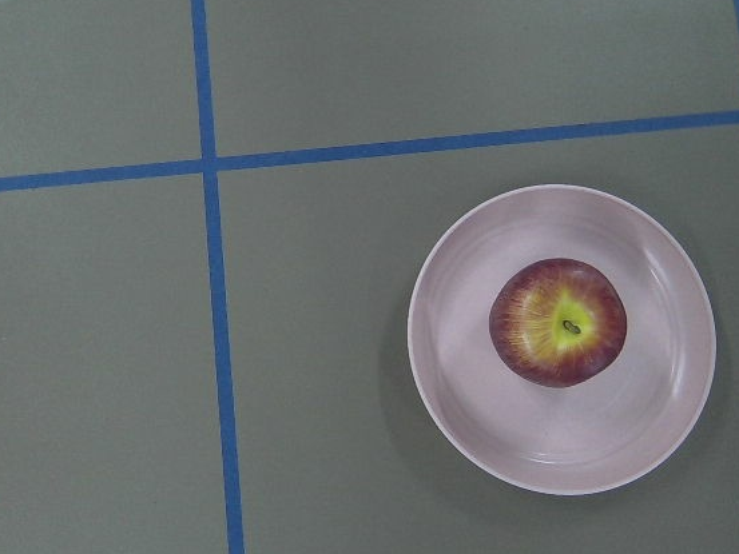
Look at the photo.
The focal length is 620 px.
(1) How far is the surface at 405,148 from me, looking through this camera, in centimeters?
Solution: about 44.4 cm
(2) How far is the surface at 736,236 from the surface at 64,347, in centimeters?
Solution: about 47.1 cm
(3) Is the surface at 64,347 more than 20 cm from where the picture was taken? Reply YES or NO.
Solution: YES
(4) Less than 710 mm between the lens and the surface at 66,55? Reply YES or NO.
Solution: YES
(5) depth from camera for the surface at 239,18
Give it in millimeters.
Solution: about 459 mm
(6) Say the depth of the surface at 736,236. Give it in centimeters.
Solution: about 43.5 cm
